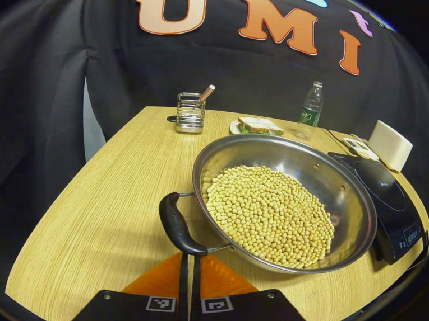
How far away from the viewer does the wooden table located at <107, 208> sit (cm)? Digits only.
20.8
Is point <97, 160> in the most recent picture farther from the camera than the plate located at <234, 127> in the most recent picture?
No.
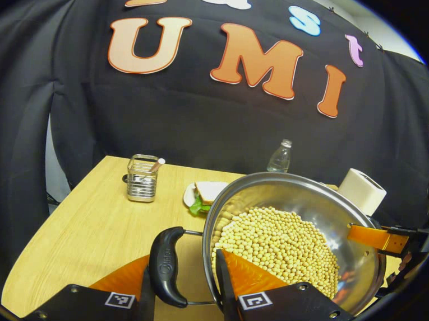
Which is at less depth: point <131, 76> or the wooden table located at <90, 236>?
wooden table located at <90, 236>
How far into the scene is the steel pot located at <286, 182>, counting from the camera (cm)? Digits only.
23.3
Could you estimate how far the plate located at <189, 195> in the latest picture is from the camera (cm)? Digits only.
48.1
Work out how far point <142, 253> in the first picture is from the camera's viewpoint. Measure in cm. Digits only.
16.0
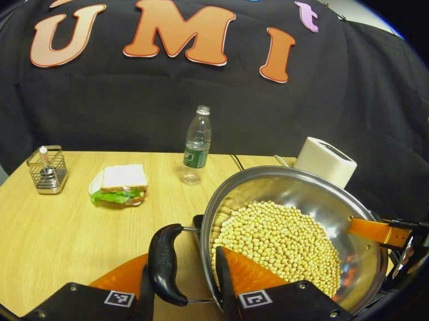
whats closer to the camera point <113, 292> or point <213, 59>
point <113, 292>
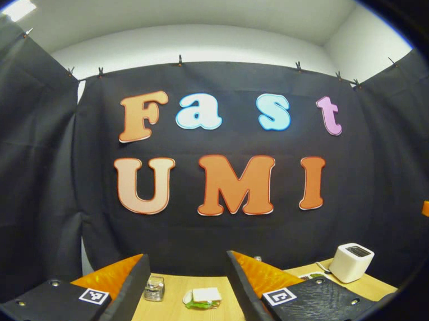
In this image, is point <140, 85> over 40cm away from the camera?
Yes.
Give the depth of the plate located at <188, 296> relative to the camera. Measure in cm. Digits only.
50.9
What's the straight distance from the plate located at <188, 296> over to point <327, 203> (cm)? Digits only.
85.0
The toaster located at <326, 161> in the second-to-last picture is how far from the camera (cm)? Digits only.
49.1
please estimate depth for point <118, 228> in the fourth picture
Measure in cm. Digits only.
78.8
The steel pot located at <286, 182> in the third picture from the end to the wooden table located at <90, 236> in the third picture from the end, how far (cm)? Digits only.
36.2
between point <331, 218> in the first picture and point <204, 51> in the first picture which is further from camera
point <204, 51> in the first picture
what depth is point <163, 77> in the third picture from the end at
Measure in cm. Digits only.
57.2
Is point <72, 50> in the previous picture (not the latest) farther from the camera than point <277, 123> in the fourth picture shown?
No.
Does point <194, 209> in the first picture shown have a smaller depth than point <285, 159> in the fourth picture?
Yes.
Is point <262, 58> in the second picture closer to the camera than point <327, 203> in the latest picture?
Yes.
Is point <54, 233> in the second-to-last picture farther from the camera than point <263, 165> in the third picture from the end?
No.
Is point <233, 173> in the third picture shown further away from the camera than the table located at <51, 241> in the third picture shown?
Yes.
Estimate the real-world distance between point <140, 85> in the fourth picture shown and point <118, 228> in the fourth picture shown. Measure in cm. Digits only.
94.8
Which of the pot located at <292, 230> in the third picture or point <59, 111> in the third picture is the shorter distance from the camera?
pot located at <292, 230> in the third picture
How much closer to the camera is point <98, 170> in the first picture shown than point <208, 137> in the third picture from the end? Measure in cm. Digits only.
42.6
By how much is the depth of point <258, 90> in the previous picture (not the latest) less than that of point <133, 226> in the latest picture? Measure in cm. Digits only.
13.2
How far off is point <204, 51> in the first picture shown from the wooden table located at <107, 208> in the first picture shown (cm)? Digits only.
69.1
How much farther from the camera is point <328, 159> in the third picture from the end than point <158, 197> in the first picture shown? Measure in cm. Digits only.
58.8
